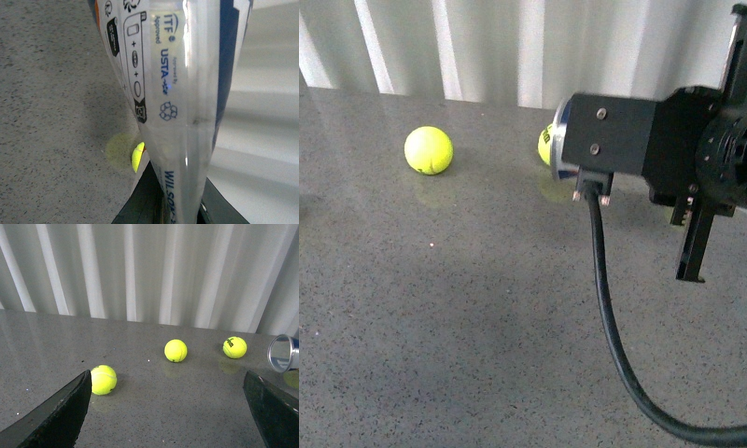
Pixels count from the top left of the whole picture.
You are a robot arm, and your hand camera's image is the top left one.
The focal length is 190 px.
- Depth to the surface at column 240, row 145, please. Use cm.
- 43cm.
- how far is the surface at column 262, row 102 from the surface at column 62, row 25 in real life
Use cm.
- 38cm.
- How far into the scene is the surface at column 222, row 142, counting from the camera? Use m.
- 0.45m.
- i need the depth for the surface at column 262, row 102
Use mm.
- 377mm.
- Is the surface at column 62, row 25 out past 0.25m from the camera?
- Nope.
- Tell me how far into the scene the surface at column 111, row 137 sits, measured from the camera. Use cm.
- 28cm.
